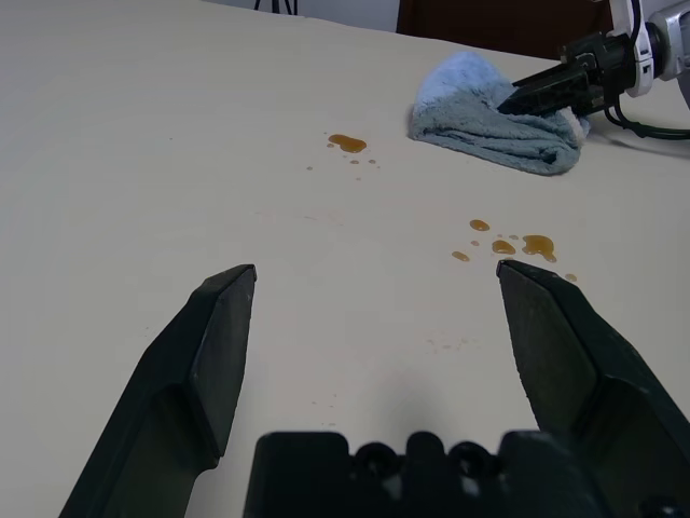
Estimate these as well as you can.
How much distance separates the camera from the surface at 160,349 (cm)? 8.2 centimeters.
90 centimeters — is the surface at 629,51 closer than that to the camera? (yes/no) Yes.
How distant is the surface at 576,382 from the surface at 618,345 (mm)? 11 millimeters.
